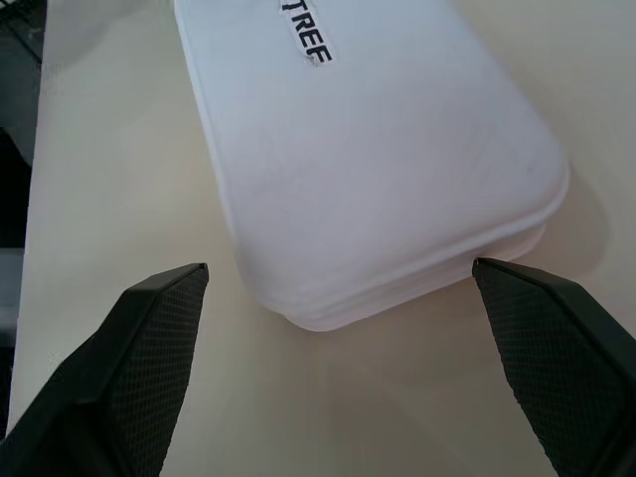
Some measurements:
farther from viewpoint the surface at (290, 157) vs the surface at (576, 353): The surface at (290, 157)
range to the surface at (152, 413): 0.066 meters
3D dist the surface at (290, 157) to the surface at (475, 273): 0.056 meters
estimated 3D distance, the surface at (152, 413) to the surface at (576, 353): 0.071 meters
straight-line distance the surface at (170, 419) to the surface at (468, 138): 0.094 meters
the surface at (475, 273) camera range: 0.091 meters
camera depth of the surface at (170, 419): 0.075 meters
